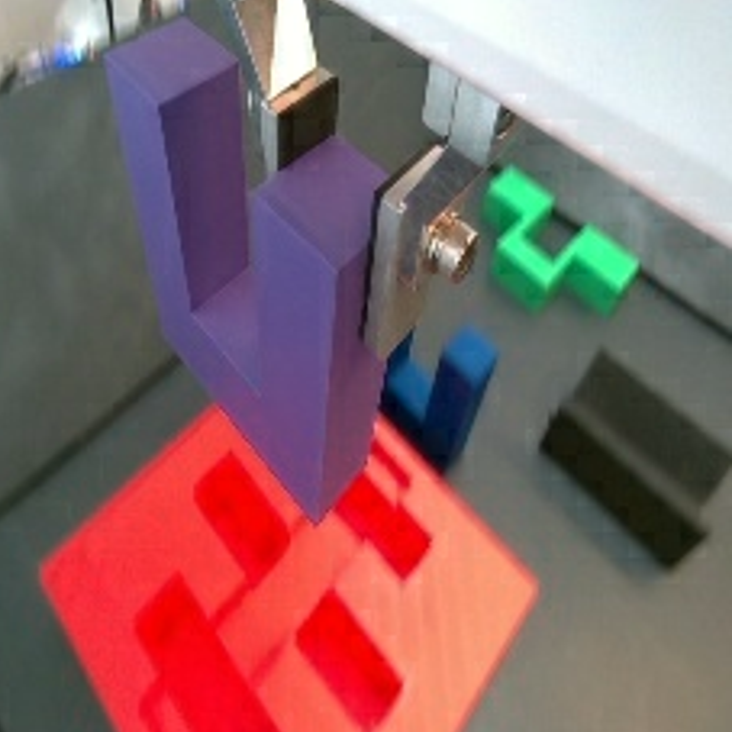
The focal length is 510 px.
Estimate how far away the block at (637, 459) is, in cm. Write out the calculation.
Real size ~ 13.4 cm
Edge pixels: (568, 401), (699, 510)
Apparent size = sqrt((699 - 568)**2 + (510 - 401)**2) = 170 px
Depth = focal length * real size / apparent size = 510 * 13.4 / 170 = 40.2 cm
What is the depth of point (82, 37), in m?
0.569
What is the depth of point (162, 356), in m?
0.463
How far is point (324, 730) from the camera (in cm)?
28.4
